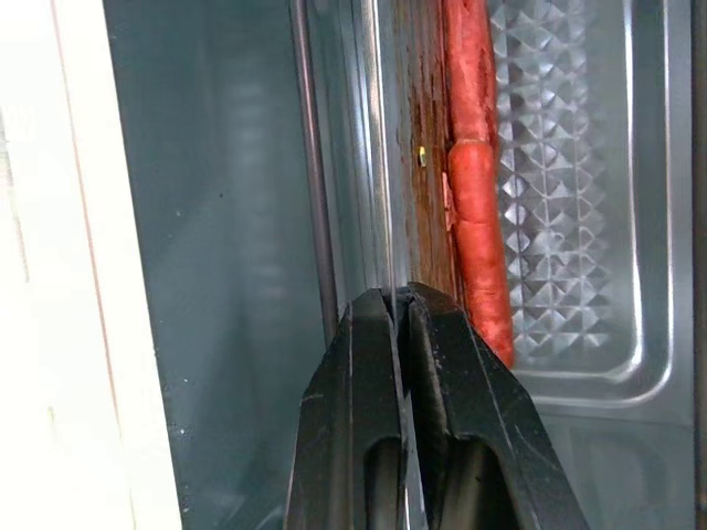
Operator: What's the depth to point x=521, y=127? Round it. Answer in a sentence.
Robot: That's 21 cm.
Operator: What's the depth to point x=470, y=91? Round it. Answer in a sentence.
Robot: That's 16 cm.
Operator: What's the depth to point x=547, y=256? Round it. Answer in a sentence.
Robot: That's 21 cm.
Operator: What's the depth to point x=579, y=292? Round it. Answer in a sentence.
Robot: That's 21 cm.
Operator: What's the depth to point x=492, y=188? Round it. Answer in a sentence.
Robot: That's 16 cm.
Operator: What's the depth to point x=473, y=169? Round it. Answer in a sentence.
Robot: That's 15 cm.
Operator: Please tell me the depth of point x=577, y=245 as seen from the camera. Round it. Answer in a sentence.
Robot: Point x=577, y=245 sits about 21 cm away.
